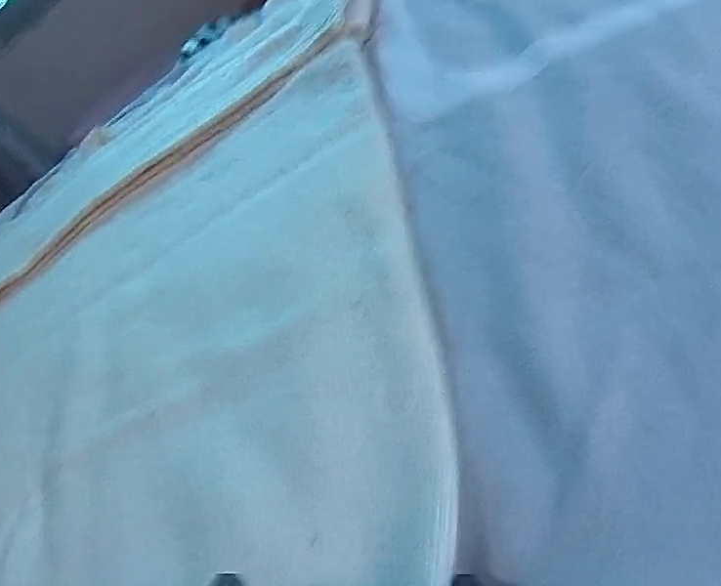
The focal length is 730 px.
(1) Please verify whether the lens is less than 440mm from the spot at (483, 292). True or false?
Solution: True.
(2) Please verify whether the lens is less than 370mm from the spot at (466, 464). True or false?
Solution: True.
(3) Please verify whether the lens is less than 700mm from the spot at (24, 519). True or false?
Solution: True.
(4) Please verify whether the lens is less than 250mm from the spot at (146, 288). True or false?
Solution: False.
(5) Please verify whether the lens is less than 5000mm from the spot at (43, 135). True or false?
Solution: True.
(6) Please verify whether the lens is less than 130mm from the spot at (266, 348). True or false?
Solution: False.
